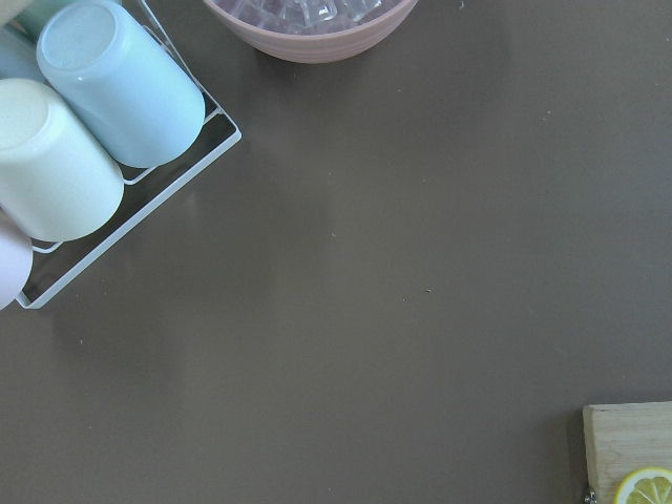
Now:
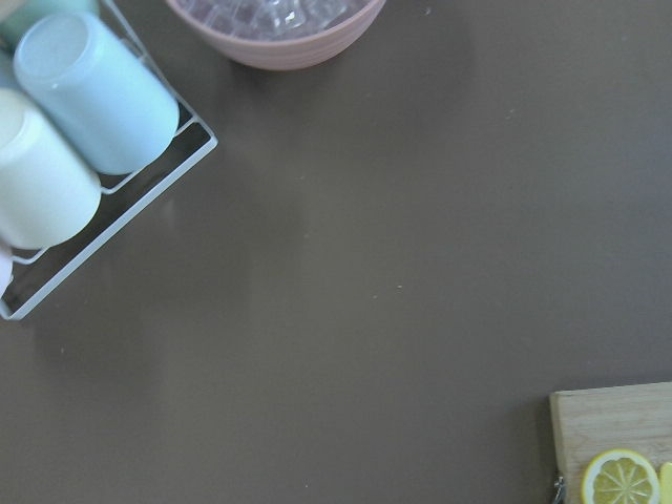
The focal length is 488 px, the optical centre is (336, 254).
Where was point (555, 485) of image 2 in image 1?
[586, 500]
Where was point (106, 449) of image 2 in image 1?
[124, 447]
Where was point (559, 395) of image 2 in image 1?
[593, 409]
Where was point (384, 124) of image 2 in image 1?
[416, 120]
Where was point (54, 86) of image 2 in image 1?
[79, 79]
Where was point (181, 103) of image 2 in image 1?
[205, 94]
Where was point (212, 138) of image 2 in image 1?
[237, 130]
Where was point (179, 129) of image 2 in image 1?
[204, 122]
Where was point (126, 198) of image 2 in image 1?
[148, 190]
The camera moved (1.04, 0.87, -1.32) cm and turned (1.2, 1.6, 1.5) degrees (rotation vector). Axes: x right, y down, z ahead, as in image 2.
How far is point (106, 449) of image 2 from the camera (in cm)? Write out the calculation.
In image 1: (124, 447)
Lens distortion: small
Corrected for the turn = (124, 447) rotated by (-1.2, -1.6, -1.5) degrees = (111, 467)
Shift in y = 467 − 449 = 18 px
Pixels from centre = 467 − 254 = 213 px
Depth = (focal length × move down − pixels from centre × move ahead) ÷ shift = (488 × 0.87 − 213 × (-1.32)) ÷ 18 = (424.56 − (-281.16)) ÷ 18 = 705.72 ÷ 18 = 39.2 cm
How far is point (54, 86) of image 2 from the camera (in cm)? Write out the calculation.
In image 1: (79, 79)
Lens distortion: small
Corrected for the turn = (79, 79) rotated by (-1.2, -1.6, -1.5) degrees = (59, 95)
Shift in y = 95 − 86 = 9 px, too small to triangulate
Depth ≈ 27.4 cm
